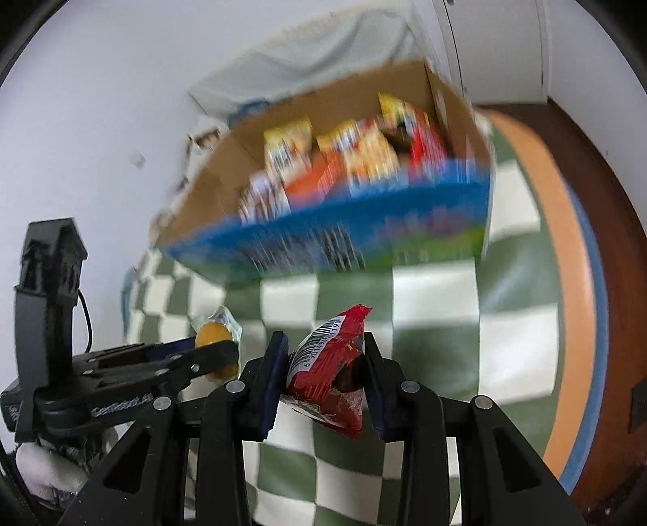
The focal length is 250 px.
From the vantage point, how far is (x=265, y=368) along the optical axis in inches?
3.33

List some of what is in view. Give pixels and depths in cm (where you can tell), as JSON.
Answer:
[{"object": "red snack packet", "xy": [330, 366], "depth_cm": 8.9}, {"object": "orange snack", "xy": [214, 336]}]

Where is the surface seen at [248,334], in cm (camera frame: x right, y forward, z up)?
(-8.4, 27.7, -7.1)

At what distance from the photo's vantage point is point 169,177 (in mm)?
1104

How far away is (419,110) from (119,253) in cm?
117.4

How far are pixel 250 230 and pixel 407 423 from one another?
0.179m

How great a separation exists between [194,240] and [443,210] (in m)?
0.220

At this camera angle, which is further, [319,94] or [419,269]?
[319,94]

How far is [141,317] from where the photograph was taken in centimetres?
43.3

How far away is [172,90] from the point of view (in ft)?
3.423

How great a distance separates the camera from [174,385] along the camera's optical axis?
0.369 ft

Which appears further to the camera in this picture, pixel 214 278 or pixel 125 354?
pixel 214 278

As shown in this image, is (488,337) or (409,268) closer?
(488,337)

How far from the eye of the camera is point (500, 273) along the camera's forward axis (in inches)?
6.78

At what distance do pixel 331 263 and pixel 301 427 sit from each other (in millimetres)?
164

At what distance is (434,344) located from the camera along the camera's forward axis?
0.181m

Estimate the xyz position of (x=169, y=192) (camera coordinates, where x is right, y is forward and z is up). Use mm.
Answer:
(-805, 1109, 432)

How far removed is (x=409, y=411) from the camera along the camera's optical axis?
6.7 cm
